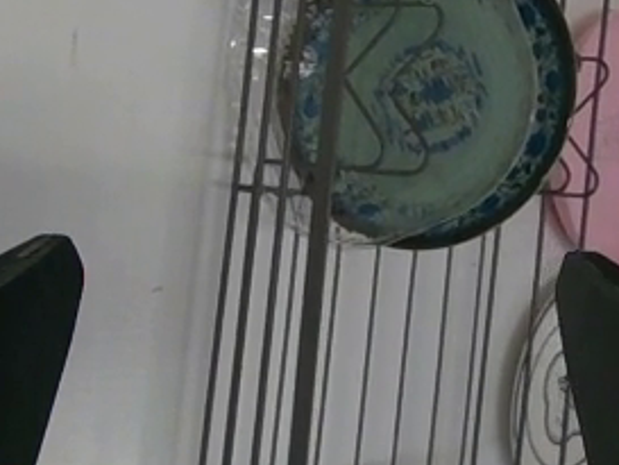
Q1. From this vantage point, how far off is the point at column 205, row 191?
1. 31.2 in 2. 17.1 in
A1. 2.

Q2. What's the distance from my viewpoint to the point at column 157, row 277?
1. 6.5 in 2. 10.3 in 3. 16.6 in
A2. 3.

Q3. Can you measure the point at column 205, row 191 to the point at column 62, row 180?
1. 1.9 in 2. 2.9 in 3. 4.5 in 4. 7.0 in
A3. 2.

Q4. Give me the depth of the point at column 62, row 180.
1. 15.2 in 2. 33.2 in 3. 72.7 in 4. 159.2 in
A4. 1.

Q5. Range to the point at column 3, row 162?
1. 7.0 in 2. 14.5 in
A5. 2.

Q6. Is the point at column 561, row 32 less than 7 in away from where the picture was taken?
1. Yes 2. No
A6. 2.

Q7. Guess how far the point at column 17, row 189 is from the lens.
1. 21.6 in 2. 31.9 in 3. 14.7 in
A7. 3.

